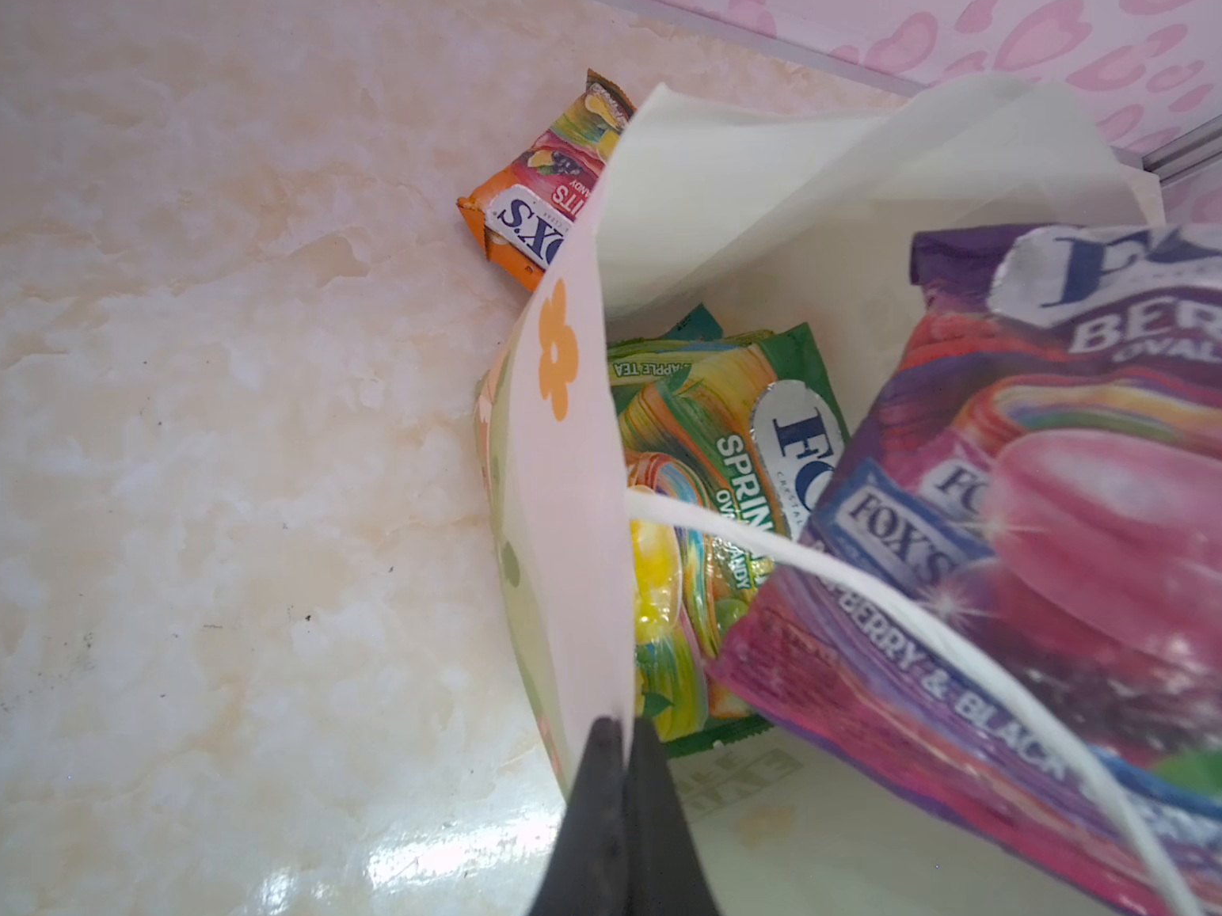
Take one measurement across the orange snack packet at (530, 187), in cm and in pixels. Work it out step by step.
True size ≈ 14.2 cm
Edges: (488, 258), (599, 75)
Size in pixels = √((599 - 488)² + (258 - 75)²) = 214 px
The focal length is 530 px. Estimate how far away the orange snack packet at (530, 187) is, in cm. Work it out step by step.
Distance from the camera = focal length · true size / size in pixels = 530 · 14.2 / 214 = 35.2 cm
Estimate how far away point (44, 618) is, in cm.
25.1
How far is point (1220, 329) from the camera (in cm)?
8.3
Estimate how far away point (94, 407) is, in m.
0.268
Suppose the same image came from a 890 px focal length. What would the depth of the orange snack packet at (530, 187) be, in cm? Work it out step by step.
Distance from the camera = focal length · true size / size in pixels = 890 · 14.2 / 214 = 59.1 cm
